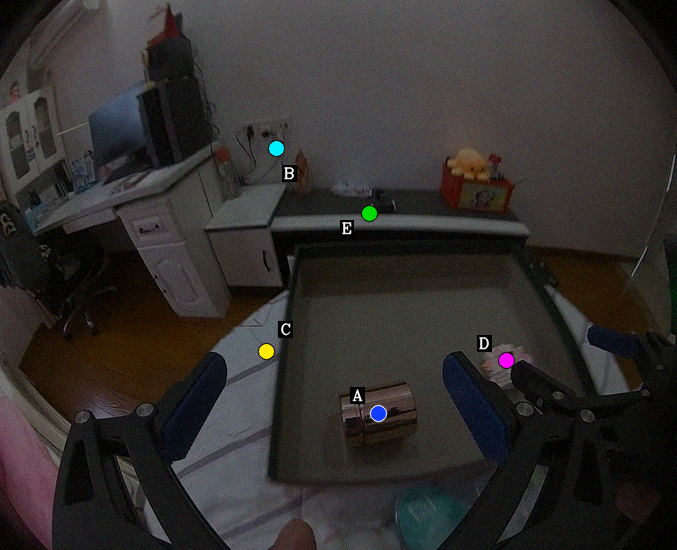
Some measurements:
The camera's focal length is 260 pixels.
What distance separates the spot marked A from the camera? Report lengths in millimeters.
158
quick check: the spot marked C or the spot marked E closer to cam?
spot marked C
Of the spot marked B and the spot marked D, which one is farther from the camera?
spot marked B
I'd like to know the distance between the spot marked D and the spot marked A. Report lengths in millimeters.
137
